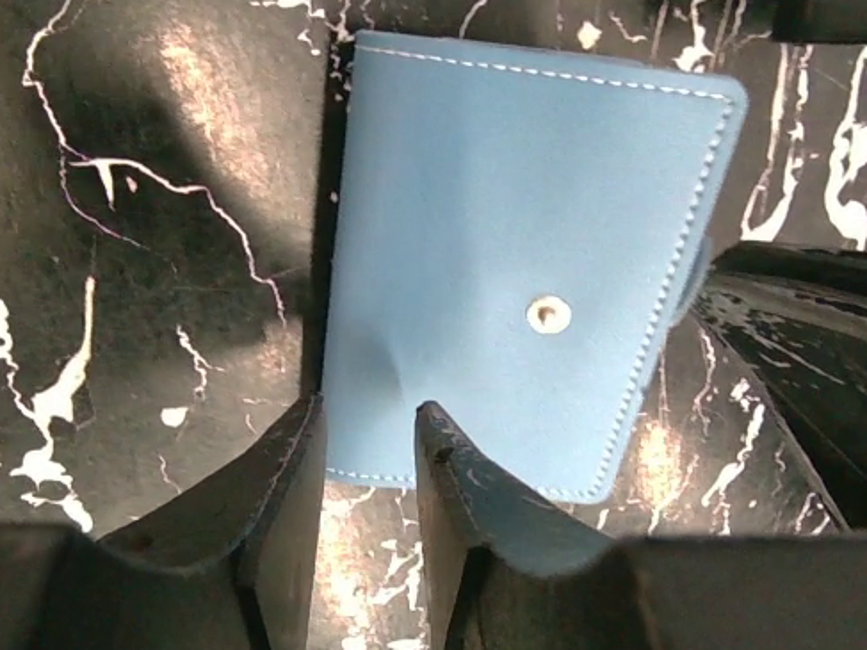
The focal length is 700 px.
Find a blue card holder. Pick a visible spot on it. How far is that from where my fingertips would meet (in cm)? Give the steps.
Where the fingertips would meet: at (367, 415), depth ≈ 14.9 cm
Blue card holder: at (529, 189), depth ≈ 13.7 cm
Ahead = object depth − fingertip depth = 13.7 − 14.9 = -1.2 cm
Right of the fingertips ≈ 3.2 cm
Down from the fingertips ≈ -4.6 cm
Straight-line distance = √(ahead² + right² + down²) = √((-1.2)² + 3.2² + (-4.6)²) = 5.7 cm
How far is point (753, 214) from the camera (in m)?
0.220
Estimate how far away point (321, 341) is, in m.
0.173
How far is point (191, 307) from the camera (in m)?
0.156
